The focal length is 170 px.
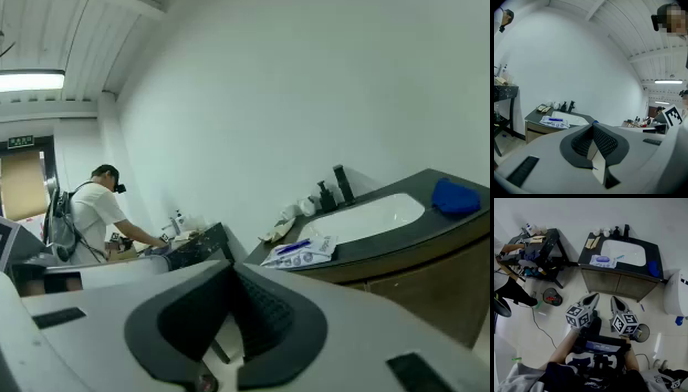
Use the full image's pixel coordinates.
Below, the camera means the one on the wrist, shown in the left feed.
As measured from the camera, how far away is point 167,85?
113.2 cm

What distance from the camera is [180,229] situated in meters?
1.297

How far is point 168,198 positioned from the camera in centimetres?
143.3

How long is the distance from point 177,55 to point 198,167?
0.957 meters

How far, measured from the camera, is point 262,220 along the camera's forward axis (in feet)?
3.312

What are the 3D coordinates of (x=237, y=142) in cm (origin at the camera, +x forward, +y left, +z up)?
(95.8, 4.5, 31.9)

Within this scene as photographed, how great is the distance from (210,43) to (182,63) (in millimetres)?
290

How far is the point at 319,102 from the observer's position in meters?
0.690

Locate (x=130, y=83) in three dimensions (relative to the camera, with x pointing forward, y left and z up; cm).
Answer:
(142.0, 131.6, 126.5)

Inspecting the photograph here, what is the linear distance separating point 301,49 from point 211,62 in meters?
0.587

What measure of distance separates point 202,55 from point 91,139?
188.6 cm

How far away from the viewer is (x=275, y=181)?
90.5cm

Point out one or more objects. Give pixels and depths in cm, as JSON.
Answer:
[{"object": "pack", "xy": [300, 252], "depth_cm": 43.9}]

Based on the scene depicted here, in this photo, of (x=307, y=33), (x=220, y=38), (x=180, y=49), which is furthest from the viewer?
(x=180, y=49)

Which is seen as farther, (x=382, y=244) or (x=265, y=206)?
(x=265, y=206)

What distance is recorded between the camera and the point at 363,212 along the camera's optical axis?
2.074 ft

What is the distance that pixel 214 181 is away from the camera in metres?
1.116

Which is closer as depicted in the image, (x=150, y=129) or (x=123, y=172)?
(x=150, y=129)
